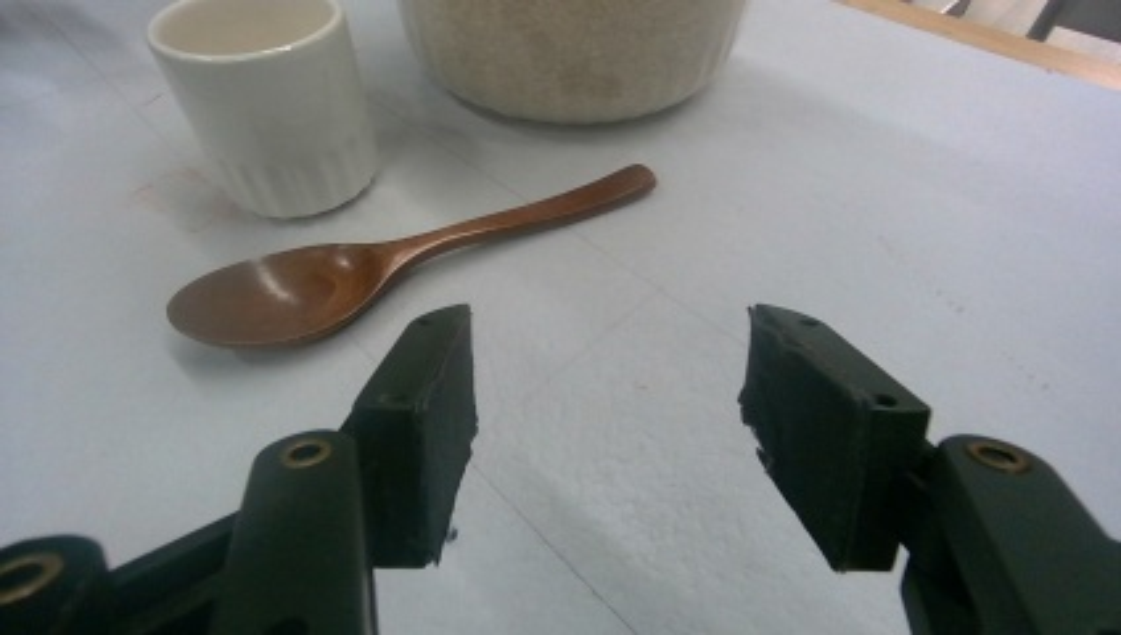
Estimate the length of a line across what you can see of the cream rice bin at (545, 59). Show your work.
Real span: about 14.2 cm
Opposite edges: (421, 62), (723, 62)
Span in the image = 723 - 421 = 302 px
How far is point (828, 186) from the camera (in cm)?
25.2
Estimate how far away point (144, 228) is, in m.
0.229
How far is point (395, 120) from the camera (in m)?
0.283
